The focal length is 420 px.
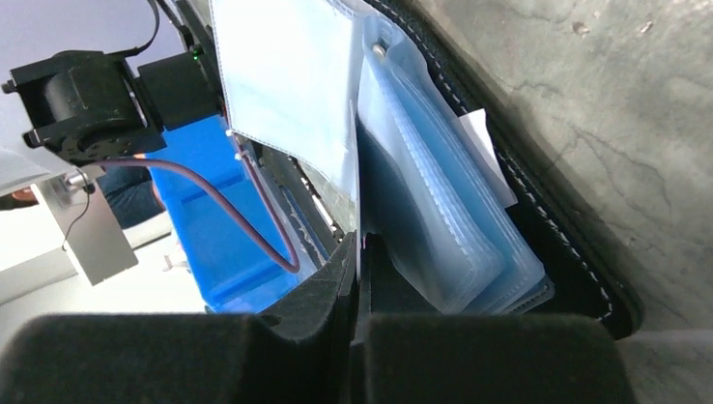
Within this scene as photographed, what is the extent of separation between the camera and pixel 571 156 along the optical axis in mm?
69

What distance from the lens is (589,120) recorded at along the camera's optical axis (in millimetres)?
62

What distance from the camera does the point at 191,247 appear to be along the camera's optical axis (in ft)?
1.77

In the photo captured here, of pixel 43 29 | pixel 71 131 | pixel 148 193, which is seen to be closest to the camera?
pixel 71 131

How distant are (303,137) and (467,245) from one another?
0.09 meters

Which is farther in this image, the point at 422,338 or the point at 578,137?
the point at 578,137

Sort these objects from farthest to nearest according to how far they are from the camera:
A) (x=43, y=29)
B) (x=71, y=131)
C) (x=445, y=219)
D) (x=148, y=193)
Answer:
(x=148, y=193)
(x=43, y=29)
(x=71, y=131)
(x=445, y=219)

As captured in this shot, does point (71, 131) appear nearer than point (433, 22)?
No

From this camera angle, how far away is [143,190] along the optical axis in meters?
1.47

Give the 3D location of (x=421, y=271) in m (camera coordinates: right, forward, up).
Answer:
(0.016, 0.099, -0.016)

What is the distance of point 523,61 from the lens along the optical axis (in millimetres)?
69

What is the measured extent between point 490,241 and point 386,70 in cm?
4.3

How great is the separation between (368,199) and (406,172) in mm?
29

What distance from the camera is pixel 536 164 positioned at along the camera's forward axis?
0.254 feet

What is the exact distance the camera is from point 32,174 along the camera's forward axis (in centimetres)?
35.7

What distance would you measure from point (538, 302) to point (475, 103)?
0.133 feet

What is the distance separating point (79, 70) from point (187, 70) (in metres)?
0.08

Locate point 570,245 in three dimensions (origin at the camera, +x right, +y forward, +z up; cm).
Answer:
(3.8, 7.3, -0.8)

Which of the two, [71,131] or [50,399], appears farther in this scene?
[71,131]

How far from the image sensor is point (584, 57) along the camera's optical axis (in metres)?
0.06

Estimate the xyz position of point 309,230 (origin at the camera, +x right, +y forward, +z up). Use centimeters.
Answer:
(-3.6, 33.2, -2.2)

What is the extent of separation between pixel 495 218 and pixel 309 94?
0.08 meters

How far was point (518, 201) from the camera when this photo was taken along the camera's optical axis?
0.08 m
